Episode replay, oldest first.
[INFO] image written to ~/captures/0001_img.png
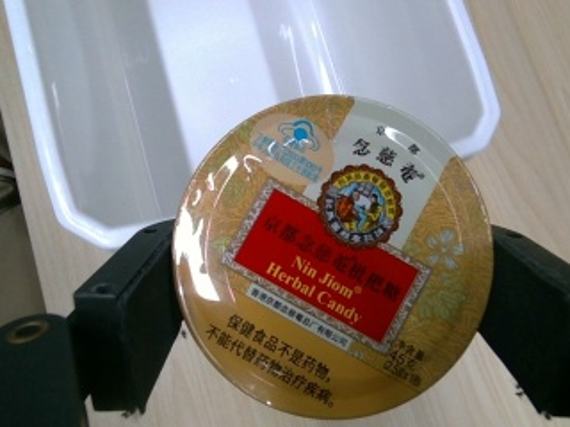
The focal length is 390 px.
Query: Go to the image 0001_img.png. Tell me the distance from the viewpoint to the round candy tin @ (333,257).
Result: 3.1 inches
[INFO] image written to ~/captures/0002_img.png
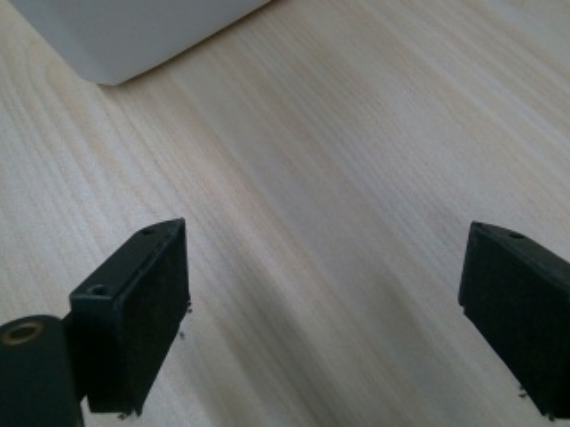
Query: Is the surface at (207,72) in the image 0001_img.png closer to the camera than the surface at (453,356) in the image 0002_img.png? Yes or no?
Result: no
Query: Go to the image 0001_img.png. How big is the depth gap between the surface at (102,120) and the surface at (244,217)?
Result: 7.7 inches
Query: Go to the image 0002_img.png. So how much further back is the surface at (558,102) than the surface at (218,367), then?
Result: 1.0 inches
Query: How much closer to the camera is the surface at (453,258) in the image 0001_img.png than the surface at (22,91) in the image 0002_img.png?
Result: 2.8 inches
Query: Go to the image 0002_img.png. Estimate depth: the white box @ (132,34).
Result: 5.0 inches
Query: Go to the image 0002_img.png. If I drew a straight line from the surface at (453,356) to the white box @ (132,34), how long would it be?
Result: 5.8 inches
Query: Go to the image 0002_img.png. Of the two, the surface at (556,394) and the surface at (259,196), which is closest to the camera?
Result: the surface at (556,394)
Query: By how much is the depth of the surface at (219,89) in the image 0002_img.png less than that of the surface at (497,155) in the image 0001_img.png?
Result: 6.2 inches
